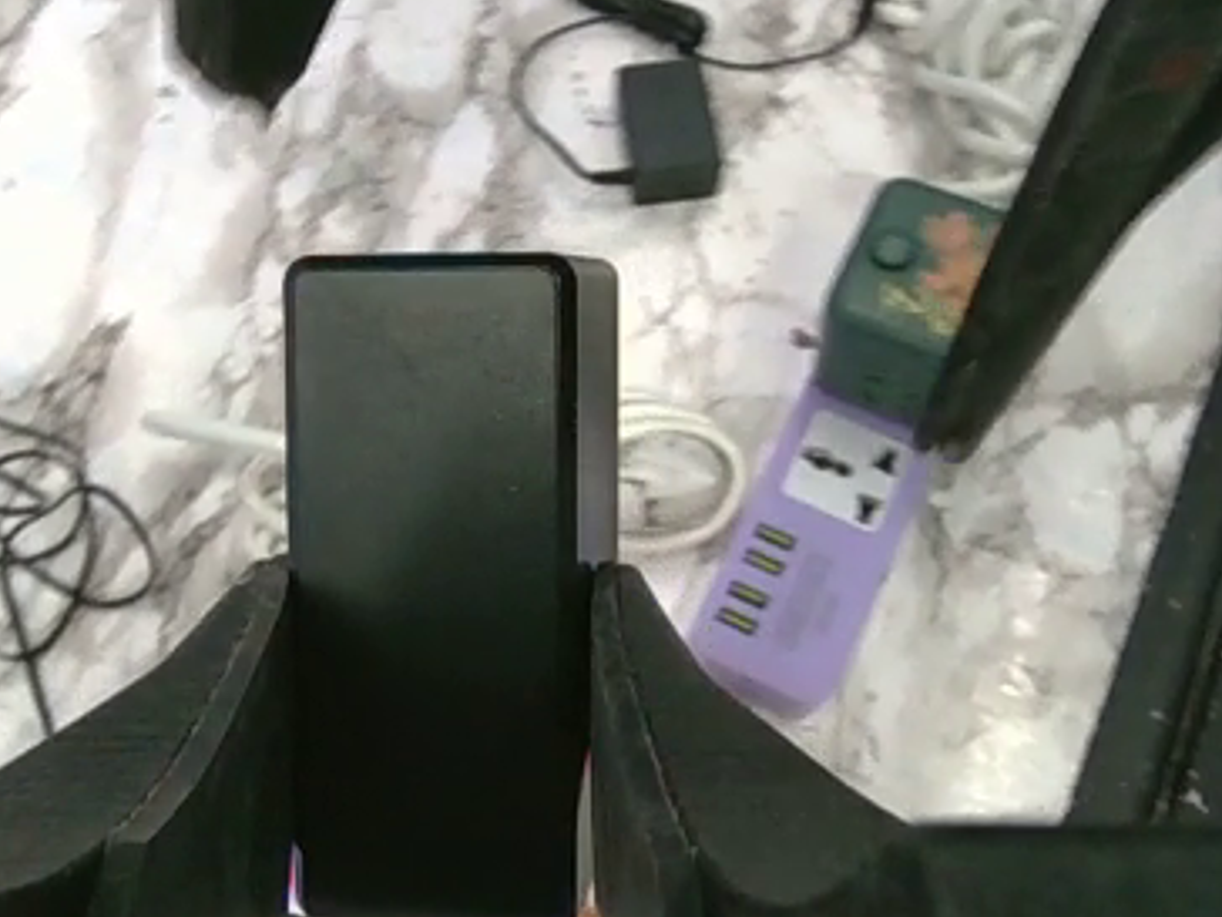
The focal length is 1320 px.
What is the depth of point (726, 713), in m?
0.099
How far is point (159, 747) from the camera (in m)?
0.092
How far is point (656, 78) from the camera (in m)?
0.508
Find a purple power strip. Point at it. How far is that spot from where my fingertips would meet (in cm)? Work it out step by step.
Where the fingertips would meet: at (448, 593), depth ~ 14.9 cm
Purple power strip: at (814, 545), depth ~ 43.3 cm
Forward = object depth - fingertip depth = 43.3 - 14.9 = 28.4 cm
Right of the fingertips ~ 10.7 cm
Down from the fingertips ~ 2.0 cm
Total distance = sqrt(forward**2 + right**2 + down**2) = sqrt(28.4**2 + 10.7**2 + 2.0**2) = 30.4 cm
